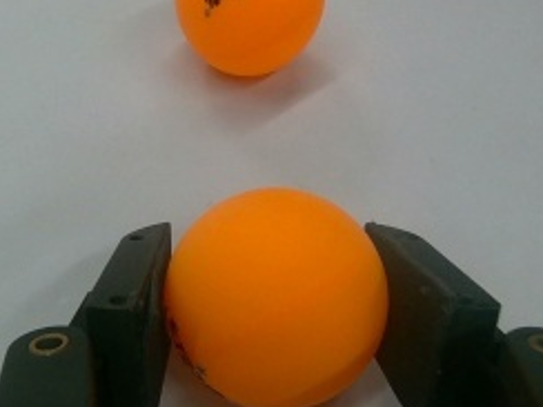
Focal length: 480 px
More than 20 mm wide: is that true of the orange ball at (274, 296)? Answer in JSON. Answer: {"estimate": true}
